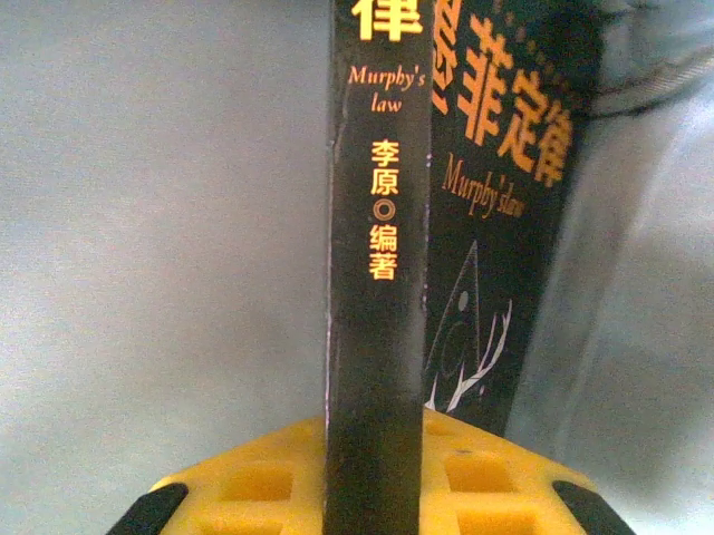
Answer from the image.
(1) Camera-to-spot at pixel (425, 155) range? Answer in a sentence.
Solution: The camera is 5.8 centimetres from the spot at pixel (425, 155).
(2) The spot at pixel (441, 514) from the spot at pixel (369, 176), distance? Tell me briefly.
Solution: About 4.4 centimetres, straight-line.
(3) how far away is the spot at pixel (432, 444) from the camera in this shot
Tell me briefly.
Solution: 7.4 centimetres.
